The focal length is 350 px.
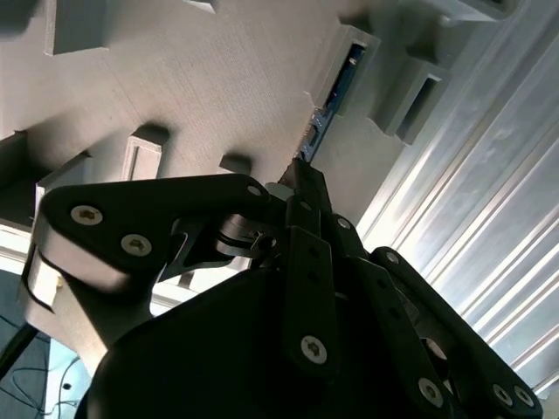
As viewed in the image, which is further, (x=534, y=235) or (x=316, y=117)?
(x=534, y=235)

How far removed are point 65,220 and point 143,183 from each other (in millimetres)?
26

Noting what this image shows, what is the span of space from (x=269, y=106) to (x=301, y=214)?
81mm

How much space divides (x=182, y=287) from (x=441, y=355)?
0.635ft

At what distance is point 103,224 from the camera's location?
0.08m

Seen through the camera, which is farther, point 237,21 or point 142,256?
point 237,21

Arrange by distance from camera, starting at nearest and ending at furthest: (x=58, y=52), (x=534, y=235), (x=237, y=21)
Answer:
(x=58, y=52) < (x=237, y=21) < (x=534, y=235)

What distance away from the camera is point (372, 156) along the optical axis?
192 millimetres

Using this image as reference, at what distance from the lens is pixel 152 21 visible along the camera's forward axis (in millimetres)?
159

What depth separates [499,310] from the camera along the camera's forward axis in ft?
0.84

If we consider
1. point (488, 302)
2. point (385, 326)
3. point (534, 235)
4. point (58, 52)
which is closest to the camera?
point (385, 326)

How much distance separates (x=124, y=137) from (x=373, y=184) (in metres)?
0.14

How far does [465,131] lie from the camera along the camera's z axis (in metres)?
0.19

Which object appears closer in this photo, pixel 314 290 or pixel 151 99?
pixel 314 290

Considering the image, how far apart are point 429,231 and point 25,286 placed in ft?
0.69

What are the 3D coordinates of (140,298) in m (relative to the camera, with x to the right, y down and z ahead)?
(-0.031, 0.020, 0.077)

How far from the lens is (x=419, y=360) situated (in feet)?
0.25

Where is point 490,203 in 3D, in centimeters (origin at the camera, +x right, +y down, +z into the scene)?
(13.1, -0.2, 21.2)

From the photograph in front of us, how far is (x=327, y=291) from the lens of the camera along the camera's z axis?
85 mm

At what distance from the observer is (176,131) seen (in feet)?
0.61

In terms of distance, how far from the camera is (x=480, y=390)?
0.08m

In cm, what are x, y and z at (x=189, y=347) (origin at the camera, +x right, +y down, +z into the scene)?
(-1.6, 2.6, 6.3)

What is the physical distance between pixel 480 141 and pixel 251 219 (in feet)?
0.49
